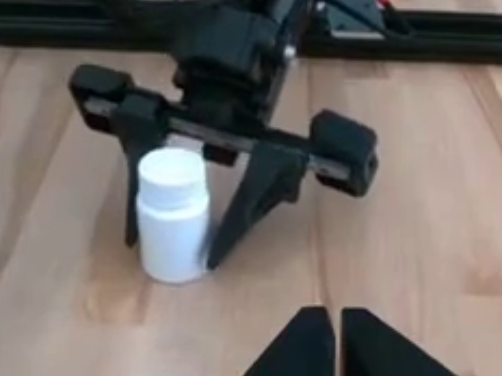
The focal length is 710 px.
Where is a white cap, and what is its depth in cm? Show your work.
Position in the image: (169, 167)
Endpoints: (139, 178), (206, 178)
Size in the image = 206 - 139 = 67 px
True size: about 3.5 cm
Distance = focal length * true size / size in the image = 710 * 3.5 / 67 = 37.1 cm
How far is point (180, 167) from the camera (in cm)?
38.0
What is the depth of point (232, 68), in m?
0.376
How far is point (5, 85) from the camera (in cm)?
57.5
